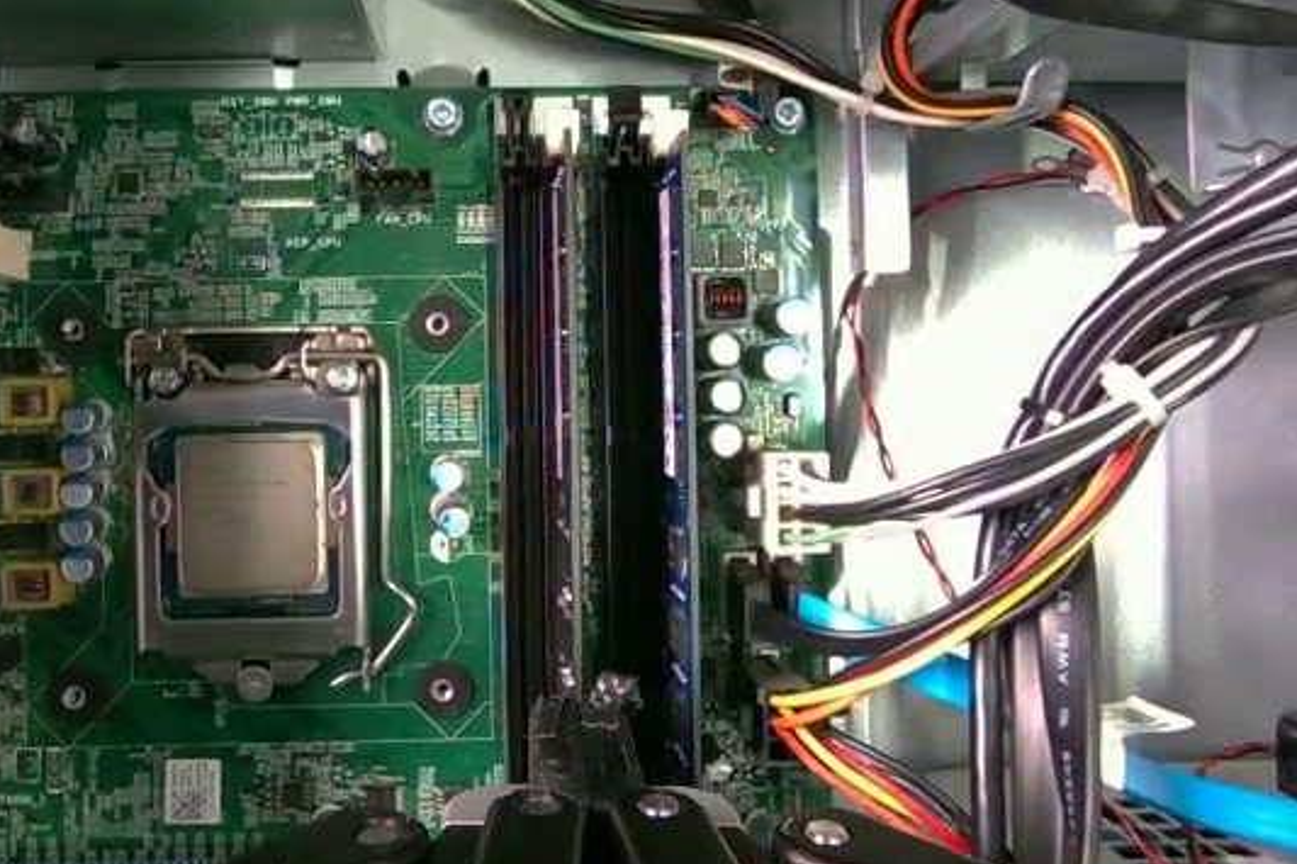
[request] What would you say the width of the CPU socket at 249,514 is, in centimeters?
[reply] Approx. 4.8 centimeters.
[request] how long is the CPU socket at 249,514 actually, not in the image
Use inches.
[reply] Approx. 2.9 inches.
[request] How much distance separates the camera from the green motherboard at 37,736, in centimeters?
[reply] Approx. 19.6 centimeters.
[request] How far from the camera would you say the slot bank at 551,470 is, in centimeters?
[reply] Approx. 19.7 centimeters.
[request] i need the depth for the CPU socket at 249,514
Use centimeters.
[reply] Approx. 19.3 centimeters.
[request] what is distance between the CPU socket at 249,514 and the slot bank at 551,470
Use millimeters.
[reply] Approx. 61 millimeters.
